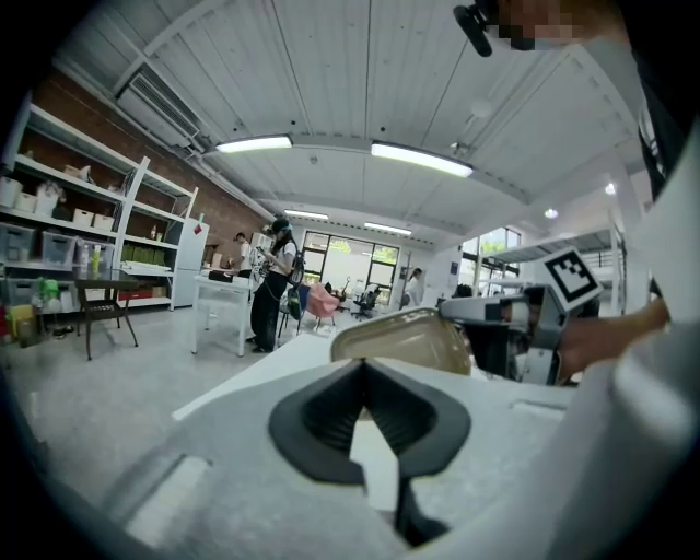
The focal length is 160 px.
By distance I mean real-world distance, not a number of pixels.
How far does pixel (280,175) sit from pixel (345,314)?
3.75 m
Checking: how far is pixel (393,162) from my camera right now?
2.12 m
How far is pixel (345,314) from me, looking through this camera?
4.58 m
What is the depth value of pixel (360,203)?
3.66 m
